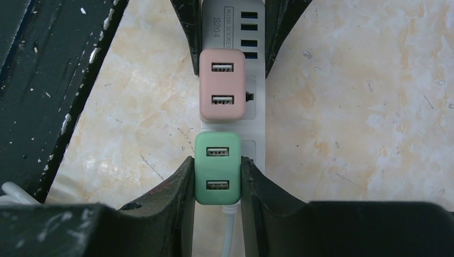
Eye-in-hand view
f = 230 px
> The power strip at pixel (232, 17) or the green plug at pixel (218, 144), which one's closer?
green plug
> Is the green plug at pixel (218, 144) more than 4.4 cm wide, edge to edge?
No.
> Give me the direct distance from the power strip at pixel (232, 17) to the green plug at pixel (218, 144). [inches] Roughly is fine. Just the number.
4
